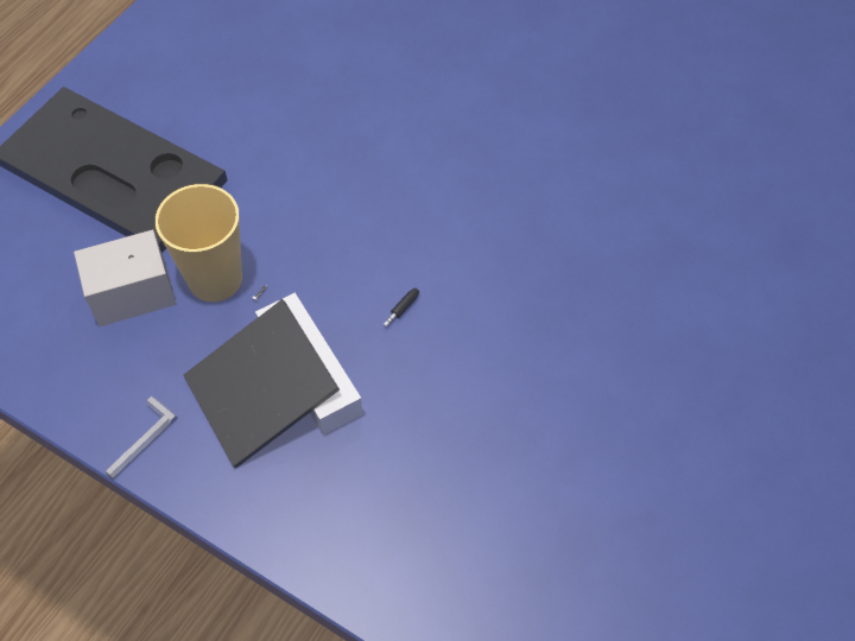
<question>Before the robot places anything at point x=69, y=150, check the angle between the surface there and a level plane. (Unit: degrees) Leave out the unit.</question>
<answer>0</answer>
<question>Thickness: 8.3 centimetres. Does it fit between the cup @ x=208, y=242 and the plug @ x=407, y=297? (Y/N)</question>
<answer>Y</answer>
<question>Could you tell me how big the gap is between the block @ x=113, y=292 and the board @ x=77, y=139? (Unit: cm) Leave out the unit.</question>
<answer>0.8</answer>
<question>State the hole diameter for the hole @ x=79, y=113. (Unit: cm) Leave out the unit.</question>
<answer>1.4</answer>
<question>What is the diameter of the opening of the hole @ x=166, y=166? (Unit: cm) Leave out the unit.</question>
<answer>3.0</answer>
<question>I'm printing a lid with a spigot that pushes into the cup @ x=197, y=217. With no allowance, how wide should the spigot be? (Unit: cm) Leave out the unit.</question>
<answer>6.2</answer>
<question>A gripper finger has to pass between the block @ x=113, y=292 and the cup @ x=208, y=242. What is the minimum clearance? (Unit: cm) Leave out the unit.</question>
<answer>0.9</answer>
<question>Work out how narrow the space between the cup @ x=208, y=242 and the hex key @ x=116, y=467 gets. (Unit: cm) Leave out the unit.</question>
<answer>9.8</answer>
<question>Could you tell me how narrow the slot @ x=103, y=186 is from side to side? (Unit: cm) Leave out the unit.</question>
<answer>3.0</answer>
